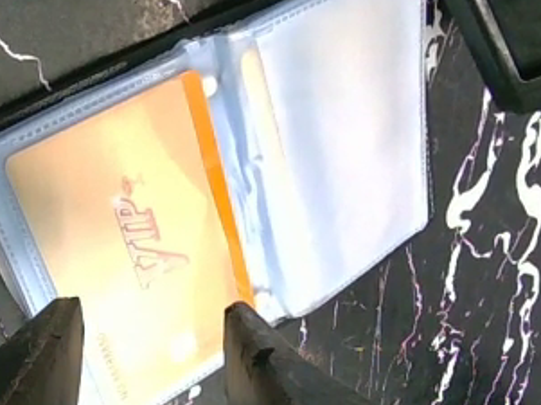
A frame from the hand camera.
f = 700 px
Depth estimate for the surface at (333,191), please. Tell me briefly.
In camera coordinates, the surface at (333,191) has a depth of 210 mm.

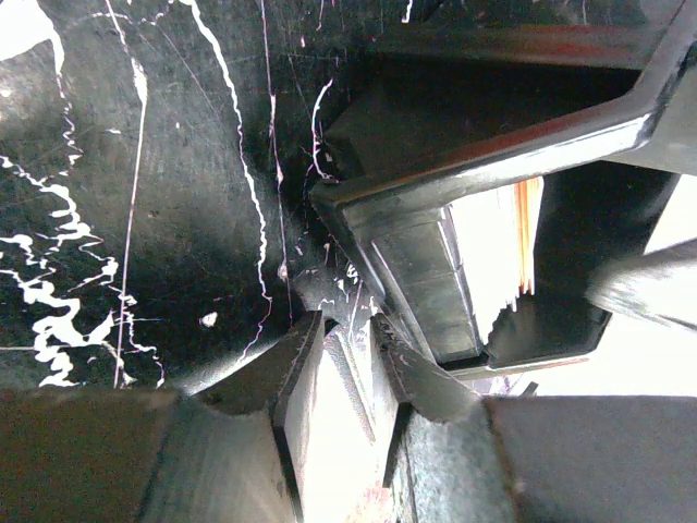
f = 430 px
Depth estimate for the surface at (98,330), please. Tell me briefly.
In camera coordinates, the surface at (98,330) has a depth of 94 mm.

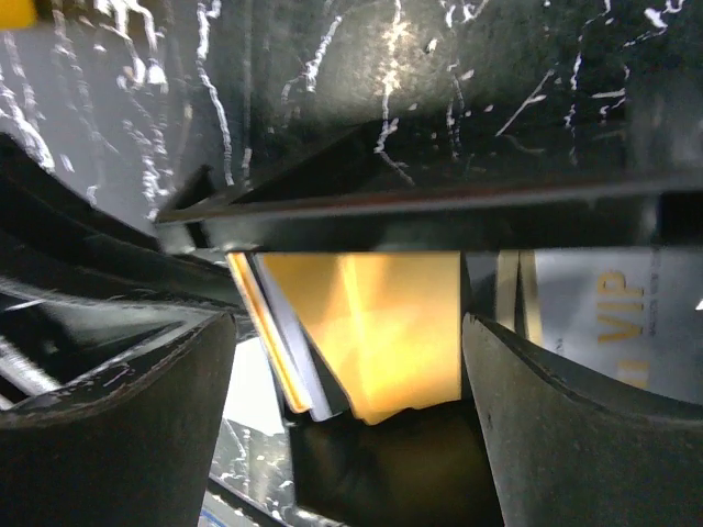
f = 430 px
Depth estimate for the surface at (481,66), please. Tell me briefly.
In camera coordinates, the surface at (481,66) has a depth of 124 mm.

